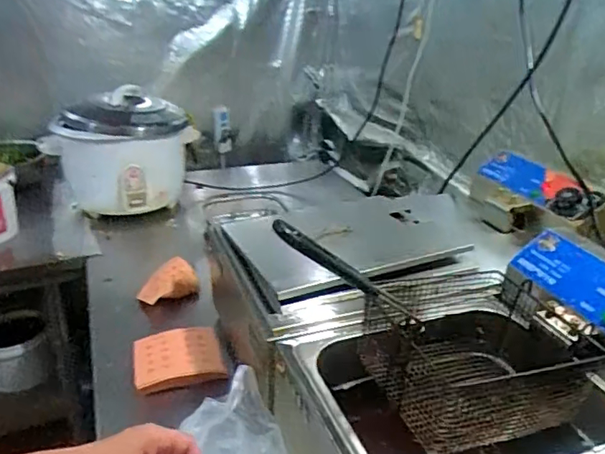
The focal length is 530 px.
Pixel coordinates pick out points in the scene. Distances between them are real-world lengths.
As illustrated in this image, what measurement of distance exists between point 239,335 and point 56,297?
72.6cm

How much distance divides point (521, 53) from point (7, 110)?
5.078ft

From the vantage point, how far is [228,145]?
2.033m

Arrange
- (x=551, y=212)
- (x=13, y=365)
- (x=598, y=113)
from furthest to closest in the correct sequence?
(x=13, y=365) → (x=598, y=113) → (x=551, y=212)

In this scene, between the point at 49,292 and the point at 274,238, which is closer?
the point at 274,238

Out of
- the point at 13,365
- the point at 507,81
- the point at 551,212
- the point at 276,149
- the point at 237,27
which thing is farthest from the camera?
the point at 276,149

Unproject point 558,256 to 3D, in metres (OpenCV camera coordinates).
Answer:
(0.346, 0.040, 0.716)

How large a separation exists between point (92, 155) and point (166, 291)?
0.499 metres

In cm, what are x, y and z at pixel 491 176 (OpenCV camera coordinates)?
(36.8, -9.9, 103.4)

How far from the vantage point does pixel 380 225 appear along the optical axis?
984 millimetres

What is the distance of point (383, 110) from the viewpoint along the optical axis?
5.861 feet

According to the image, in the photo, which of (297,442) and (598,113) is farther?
(598,113)

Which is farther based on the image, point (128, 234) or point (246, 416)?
point (128, 234)

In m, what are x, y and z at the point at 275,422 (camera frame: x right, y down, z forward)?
(-0.037, 0.264, 0.719)

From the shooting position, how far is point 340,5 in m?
1.995

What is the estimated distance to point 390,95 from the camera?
5.643ft

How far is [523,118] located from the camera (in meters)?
1.127

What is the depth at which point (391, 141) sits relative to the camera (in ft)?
5.376

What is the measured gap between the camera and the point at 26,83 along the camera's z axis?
1.737 m

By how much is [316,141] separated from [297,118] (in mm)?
131

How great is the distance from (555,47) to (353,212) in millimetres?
553

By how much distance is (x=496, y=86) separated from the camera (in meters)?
1.375

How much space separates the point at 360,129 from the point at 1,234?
1099mm
